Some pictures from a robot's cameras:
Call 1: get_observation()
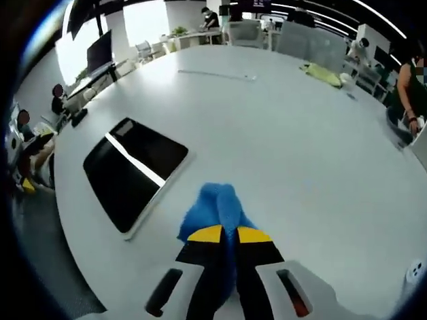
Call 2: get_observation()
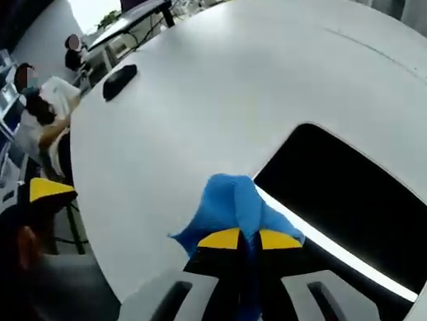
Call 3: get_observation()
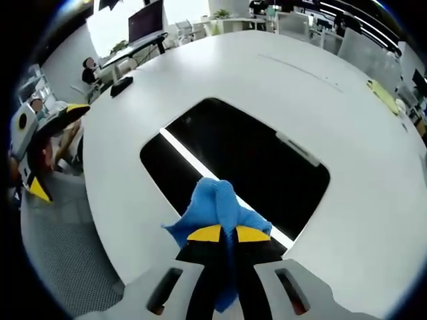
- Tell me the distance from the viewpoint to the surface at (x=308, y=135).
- 176 millimeters.
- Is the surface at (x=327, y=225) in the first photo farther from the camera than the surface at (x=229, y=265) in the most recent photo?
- Yes.
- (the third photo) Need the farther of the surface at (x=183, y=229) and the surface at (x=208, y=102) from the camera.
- The surface at (x=208, y=102).
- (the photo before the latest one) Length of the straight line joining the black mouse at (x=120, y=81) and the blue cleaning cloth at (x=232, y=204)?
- 358 millimeters.
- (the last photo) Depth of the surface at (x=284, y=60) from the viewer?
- 317 millimeters.
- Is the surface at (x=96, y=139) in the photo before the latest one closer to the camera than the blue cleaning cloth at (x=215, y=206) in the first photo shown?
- No.
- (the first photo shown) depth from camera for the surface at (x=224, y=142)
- 218 millimeters.
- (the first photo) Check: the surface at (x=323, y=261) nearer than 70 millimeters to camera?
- No.
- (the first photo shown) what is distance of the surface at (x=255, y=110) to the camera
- 261 millimeters.
